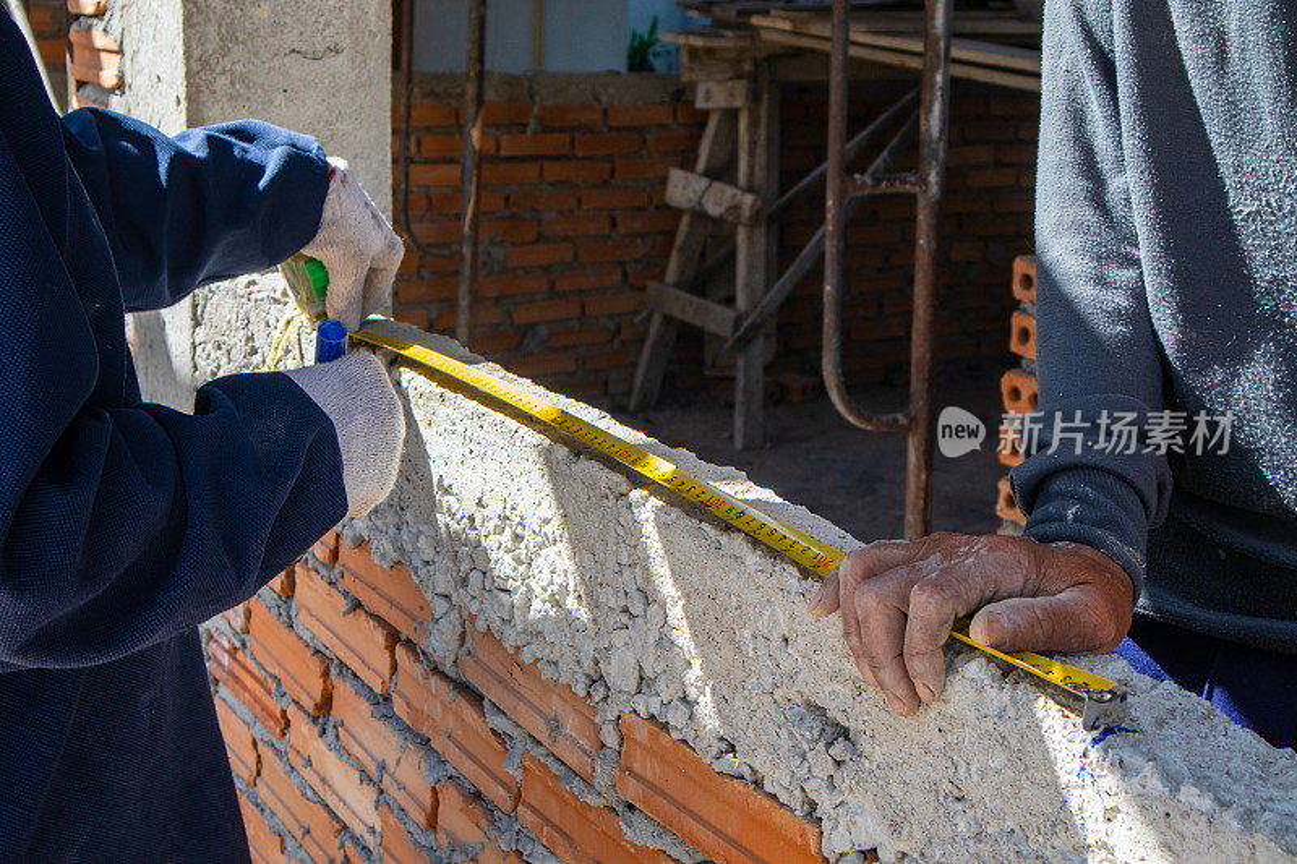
**Question:** Before I do anything, I need to know how wide the white work glove near column 355, row 250 is. I need it in m.
**Answer:** 0.09 m

**Question:** What's the distance from my viewpoint to the sweater sleeve near column 196, row 200? I need it in m.
**Answer:** 1.67 m

**Question:** The yellow measuring tape near column 735, row 513 or the white work glove near column 355, row 250: which one is nearer the camera?
**Answer:** the yellow measuring tape

**Question:** Tell me how wide the sweater sleeve near column 196, row 200 is. I need it in m.
**Answer:** 0.14 m

